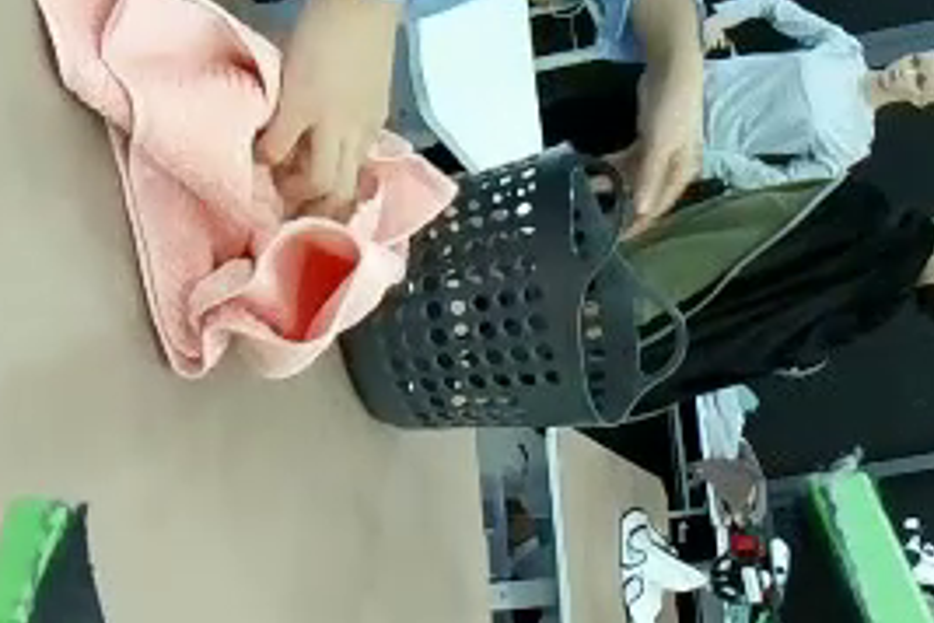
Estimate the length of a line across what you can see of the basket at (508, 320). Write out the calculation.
Real size ≈ 20.5 cm
Edges: (514, 166), (514, 425)
Size in pixels = 425 − 166 = 259 px
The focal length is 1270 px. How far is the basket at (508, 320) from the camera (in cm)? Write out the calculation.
Distance from the camera = focal length × real size / size in pixels = 1270 × 20.5 / 259 = 100.5 cm
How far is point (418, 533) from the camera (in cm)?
109.4
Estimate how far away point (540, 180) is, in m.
0.974
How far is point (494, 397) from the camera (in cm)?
97.9
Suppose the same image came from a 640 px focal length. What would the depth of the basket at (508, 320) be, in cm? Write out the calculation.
Distance from the camera = focal length × real size / size in pixels = 640 × 20.5 / 259 = 50.7 cm
